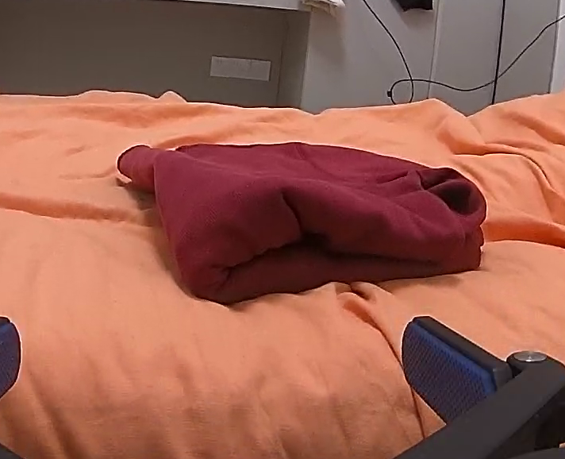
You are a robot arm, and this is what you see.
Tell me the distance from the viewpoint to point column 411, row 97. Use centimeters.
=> 206.6cm
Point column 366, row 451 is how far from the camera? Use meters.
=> 0.237m
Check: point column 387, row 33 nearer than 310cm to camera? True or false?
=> true
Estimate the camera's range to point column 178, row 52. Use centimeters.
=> 249.9cm
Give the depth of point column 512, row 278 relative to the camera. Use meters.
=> 0.385m
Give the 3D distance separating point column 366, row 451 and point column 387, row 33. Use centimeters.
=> 204.3cm
